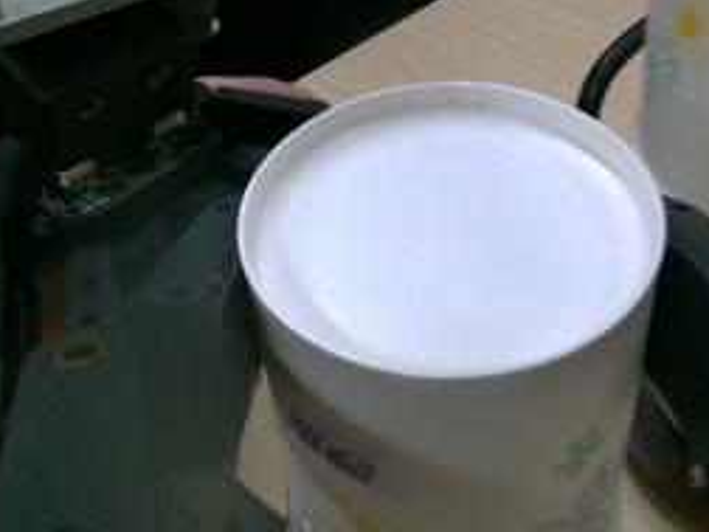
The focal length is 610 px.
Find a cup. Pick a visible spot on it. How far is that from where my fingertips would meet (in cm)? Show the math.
Where the fingertips would meet: at (438, 229), depth ≈ 11.2 cm
Cup: at (451, 220), depth ≈ 8.2 cm
Ahead = object depth - fingertip depth = 8.2 - 11.2 = -3.0 cm
Right of the fingertips ≈ -0.1 cm
Down from the fingertips ≈ -0.3 cm
Total distance = √(ahead² + right² + down²) = √((-3.0)² + (-0.1)² + (-0.3)²) = 3.0 cm
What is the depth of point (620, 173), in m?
0.09
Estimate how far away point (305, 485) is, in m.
0.09
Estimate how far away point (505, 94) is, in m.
0.09
